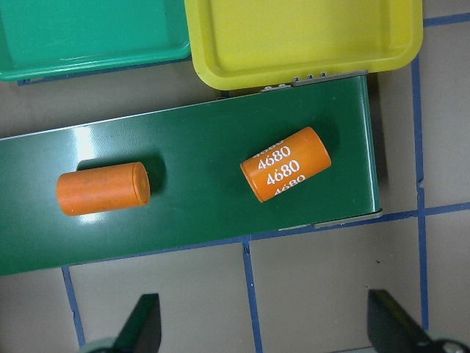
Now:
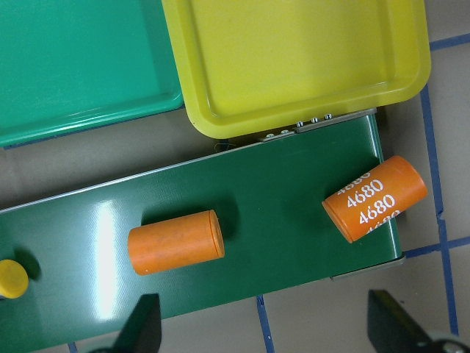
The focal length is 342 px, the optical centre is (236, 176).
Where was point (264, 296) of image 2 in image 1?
[250, 244]
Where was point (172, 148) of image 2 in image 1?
[176, 97]
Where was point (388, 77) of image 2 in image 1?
[383, 46]
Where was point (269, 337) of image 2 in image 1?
[252, 284]
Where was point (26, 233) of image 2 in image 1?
[35, 159]
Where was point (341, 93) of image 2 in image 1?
[338, 58]
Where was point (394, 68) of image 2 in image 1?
[390, 39]
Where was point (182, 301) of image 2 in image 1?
[175, 236]
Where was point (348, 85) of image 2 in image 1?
[345, 52]
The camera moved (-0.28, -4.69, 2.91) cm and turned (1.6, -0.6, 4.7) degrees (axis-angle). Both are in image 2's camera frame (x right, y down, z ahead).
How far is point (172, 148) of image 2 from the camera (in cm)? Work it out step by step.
In image 1: (176, 97)
Lens distortion: small
Without the rotation = (176, 97) rotated by (-1.6, 0.6, -4.7) degrees = (174, 112)
Parallax in y = 112 − 148 = -36 px
Pixels from centre = 112 − 176 = -64 px
Depth = (focal length × move down − pixels from centre × move ahead) / parallax = (342 × (-4.69) − (-64) × 2.91) / (-36) = (-1603.98 − (-186.24)) / (-36) = -1417.74 / (-36) = 39.4 cm
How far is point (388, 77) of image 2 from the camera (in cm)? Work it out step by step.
In image 1: (383, 46)
Lens distortion: small
Without the rotation = (383, 46) rotated by (-1.6, 0.6, -4.7) degrees = (375, 45)
Parallax in y = 45 − 77 = -32 px
Pixels from centre = 45 − 176 = -131 px
Depth = (focal length × move down − pixels from centre × move ahead) / parallax = (342 × (-4.69) − (-131) × 2.91) / (-32) = (-1603.98 − (-381.21)) / (-32) = -1222.77 / (-32) = 38.2 cm
